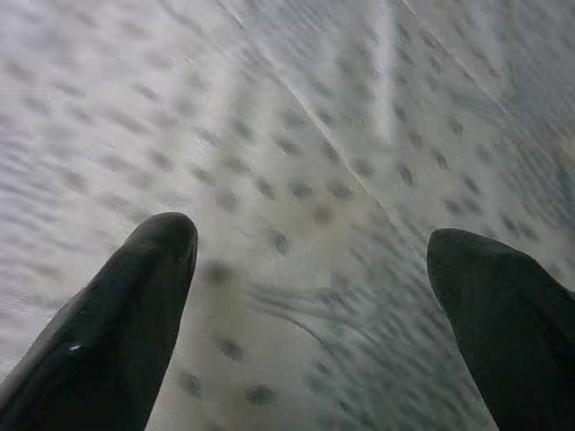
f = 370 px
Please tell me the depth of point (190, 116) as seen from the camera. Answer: Roughly 14.1 centimeters from the viewpoint.
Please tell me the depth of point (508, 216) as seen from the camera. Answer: Roughly 14.8 centimeters from the viewpoint.
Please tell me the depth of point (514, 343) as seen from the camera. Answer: Roughly 6.7 centimeters from the viewpoint.
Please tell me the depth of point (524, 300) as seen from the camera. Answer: Roughly 6.5 centimeters from the viewpoint.
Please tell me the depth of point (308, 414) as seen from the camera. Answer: Roughly 10.9 centimeters from the viewpoint.
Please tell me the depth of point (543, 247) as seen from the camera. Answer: Roughly 14.6 centimeters from the viewpoint.
